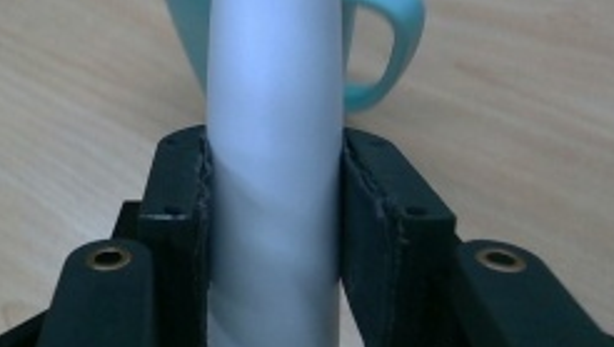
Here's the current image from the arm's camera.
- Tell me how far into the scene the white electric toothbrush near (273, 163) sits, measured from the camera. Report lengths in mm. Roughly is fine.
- 91 mm.
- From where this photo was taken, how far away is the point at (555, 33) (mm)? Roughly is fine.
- About 305 mm.
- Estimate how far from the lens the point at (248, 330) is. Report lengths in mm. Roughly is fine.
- I'd estimate 93 mm.
